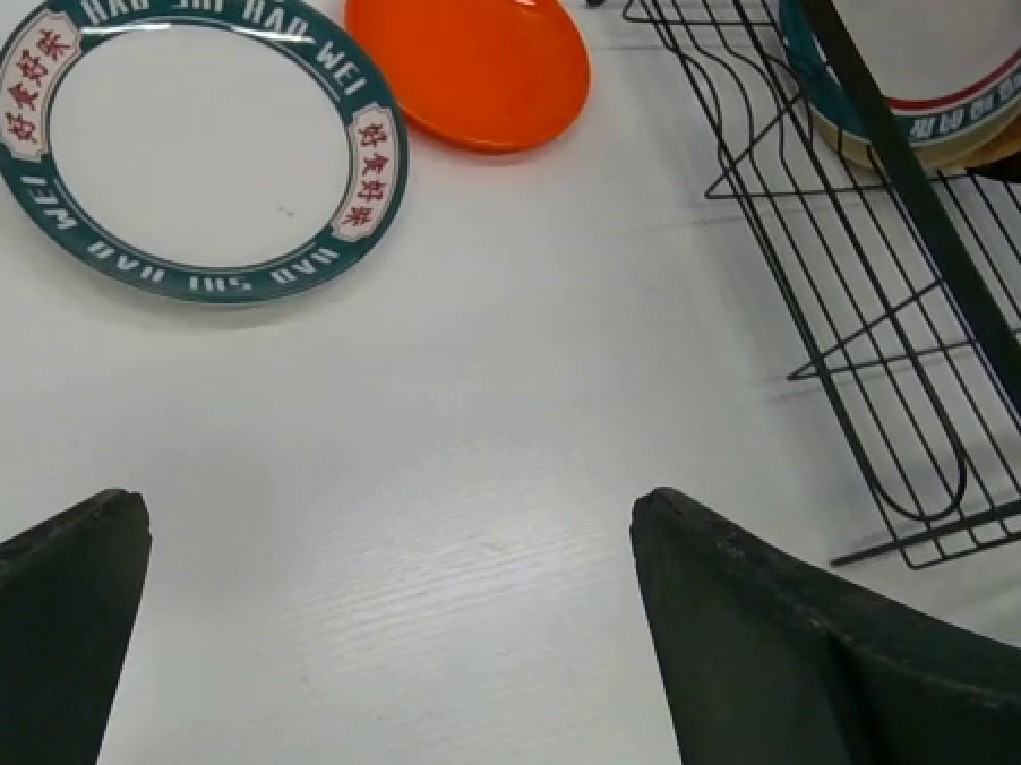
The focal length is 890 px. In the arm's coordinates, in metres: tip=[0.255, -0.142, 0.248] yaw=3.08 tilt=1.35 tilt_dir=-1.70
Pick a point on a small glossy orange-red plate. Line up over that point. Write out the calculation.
Small glossy orange-red plate: pixel (472, 46)
Spot straight below the gripper: (239, 695)
Error right in the picture ≈ 0.104 m
Error up in the picture ≈ 0.370 m
Picture right, in the arm's axes = (cos(yaw), sin(yaw)) = (cos(3.08), sin(3.08)) = (-0.998, 0.062)
Picture up, in the arm's axes = (-sin(yaw), cos(yaw)) = (-0.062, -0.998)
Move = error right × picture right + error up × picture up = 0.104 × (-0.998, 0.062) + 0.370 × (-0.062, -0.998) = (-0.127, -0.363) m
New position = tip + move = (0.255, -0.142) + (-0.127, -0.363) = (0.128, -0.505) m
Length of the move = √((-0.127)² + (-0.363)²) = 0.385 m
Lined up already (within 0.02 m)? 0.385 ≥ 0.02, so no
